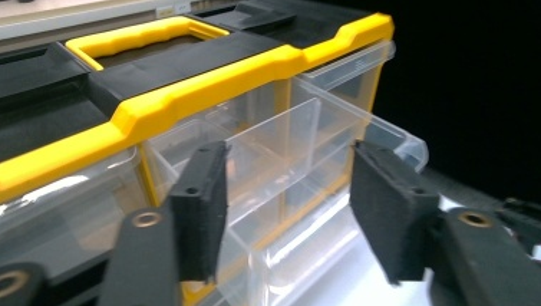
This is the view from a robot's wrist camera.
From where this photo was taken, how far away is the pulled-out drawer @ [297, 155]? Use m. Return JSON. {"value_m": 0.233}
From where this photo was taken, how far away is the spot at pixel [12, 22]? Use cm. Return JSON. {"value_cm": 99.7}
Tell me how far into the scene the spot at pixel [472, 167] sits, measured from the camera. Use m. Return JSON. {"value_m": 0.886}
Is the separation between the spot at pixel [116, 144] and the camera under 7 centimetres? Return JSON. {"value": false}
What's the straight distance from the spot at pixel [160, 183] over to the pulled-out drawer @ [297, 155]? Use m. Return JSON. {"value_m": 0.102}
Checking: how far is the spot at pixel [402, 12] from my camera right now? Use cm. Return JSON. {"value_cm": 85.8}
